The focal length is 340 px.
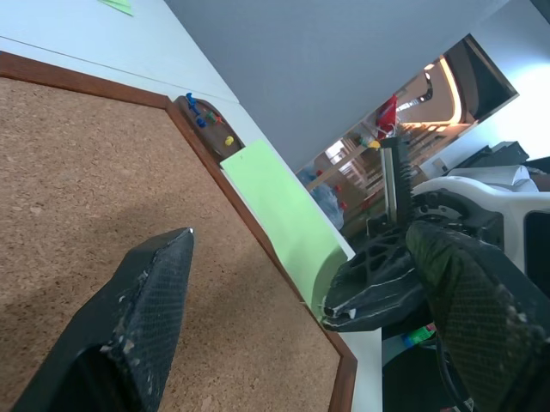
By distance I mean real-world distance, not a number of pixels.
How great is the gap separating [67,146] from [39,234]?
61mm

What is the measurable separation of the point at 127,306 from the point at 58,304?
85mm

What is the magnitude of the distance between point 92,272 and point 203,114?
0.260 m

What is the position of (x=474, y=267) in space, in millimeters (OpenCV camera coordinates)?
(42, 12, 71)

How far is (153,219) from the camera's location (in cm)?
19.5

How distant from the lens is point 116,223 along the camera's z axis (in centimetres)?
17.1

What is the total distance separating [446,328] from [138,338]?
0.230 feet

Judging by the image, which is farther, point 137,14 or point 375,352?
point 137,14

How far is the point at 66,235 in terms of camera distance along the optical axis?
144mm

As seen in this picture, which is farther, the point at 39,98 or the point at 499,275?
the point at 39,98

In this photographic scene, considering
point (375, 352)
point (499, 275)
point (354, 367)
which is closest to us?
point (499, 275)

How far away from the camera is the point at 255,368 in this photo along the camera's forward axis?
18.8cm

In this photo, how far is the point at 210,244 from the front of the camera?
0.742ft

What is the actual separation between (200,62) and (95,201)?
1.462ft

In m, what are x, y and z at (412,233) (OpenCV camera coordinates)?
(0.040, 0.007, 0.100)

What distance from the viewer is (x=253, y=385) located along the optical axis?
0.179 metres

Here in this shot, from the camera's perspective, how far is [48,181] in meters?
0.154

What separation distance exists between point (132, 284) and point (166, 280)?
0.039 feet

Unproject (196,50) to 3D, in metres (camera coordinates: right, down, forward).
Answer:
(-0.133, -0.268, 0.568)

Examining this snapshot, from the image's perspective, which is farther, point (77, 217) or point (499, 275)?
point (77, 217)

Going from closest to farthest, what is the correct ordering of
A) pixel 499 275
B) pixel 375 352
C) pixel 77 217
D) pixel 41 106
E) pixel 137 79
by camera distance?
1. pixel 499 275
2. pixel 77 217
3. pixel 41 106
4. pixel 137 79
5. pixel 375 352

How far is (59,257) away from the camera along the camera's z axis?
0.136 meters

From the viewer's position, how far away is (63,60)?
0.784 ft
